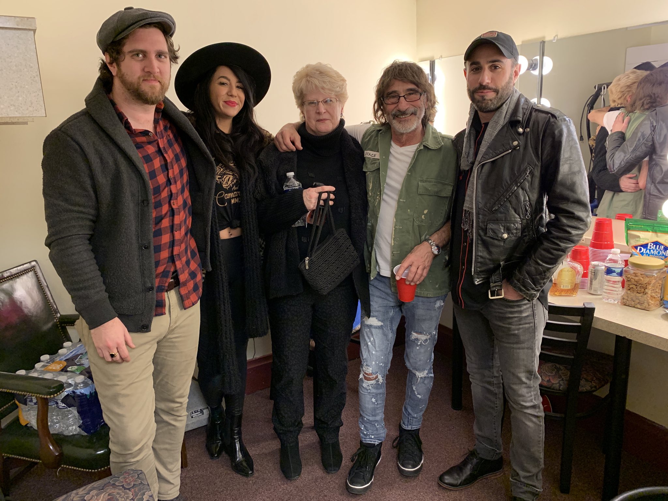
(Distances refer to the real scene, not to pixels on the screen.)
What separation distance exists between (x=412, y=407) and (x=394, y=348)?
120 centimetres

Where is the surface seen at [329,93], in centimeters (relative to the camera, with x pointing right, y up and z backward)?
(-2, 58, -163)

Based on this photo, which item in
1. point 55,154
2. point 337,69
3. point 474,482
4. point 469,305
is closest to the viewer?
point 55,154

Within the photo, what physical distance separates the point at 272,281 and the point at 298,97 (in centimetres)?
72

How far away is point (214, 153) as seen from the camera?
64.2 inches

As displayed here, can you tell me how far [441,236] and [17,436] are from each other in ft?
5.65

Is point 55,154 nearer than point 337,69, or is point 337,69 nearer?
point 55,154

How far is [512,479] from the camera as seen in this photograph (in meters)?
1.63

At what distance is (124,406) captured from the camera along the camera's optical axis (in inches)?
52.9

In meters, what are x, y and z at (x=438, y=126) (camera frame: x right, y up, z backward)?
(0.75, 0.90, -3.14)

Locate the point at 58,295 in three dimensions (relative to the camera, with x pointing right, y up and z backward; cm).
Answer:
(-130, -21, -206)

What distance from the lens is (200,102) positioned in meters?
1.65

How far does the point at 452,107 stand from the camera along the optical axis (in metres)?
2.98

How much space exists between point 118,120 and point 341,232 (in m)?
0.81

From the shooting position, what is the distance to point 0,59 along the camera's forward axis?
1400 mm

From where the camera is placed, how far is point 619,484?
1796 mm

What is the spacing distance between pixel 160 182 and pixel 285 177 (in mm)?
476

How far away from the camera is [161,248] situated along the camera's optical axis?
1.38 meters

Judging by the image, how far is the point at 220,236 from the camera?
1689 mm

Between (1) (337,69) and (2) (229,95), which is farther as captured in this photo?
(1) (337,69)

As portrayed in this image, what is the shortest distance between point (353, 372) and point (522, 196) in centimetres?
173

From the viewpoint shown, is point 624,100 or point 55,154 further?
point 624,100

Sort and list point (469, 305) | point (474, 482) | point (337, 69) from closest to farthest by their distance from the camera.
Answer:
point (469, 305)
point (474, 482)
point (337, 69)
